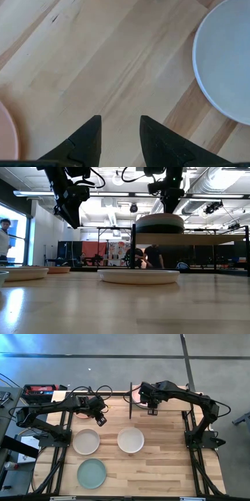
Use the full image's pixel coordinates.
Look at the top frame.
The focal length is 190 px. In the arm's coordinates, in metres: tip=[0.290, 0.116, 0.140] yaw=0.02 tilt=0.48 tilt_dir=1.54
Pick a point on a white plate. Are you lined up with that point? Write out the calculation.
White plate: pixel (249, 61)
Going straight down, the gripper lands at: (110, 119)
Gap right in the image ≈ 0.207 m
Gap up in the image ≈ 0.085 m
Image right, in the arm's axes = (cos(yaw), sin(yaw)) = (cos(0.02), sin(0.02)) = (1.000, 0.020)
Image up, in the arm's axes = (-sin(yaw), cos(yaw)) = (-0.020, 1.000)
Move = gap right × image right + gap up × image up = 0.207 × (1.000, 0.020) + 0.085 × (-0.020, 1.000) = (0.205, 0.089) m
Target = tip + move = (0.290, 0.116) + (0.205, 0.089) = (0.495, 0.205) m
Distance to move = √(0.205² + 0.089²) = 0.223 m
Lined up (within 0.02 m)? 0.223 ≥ 0.02, so no
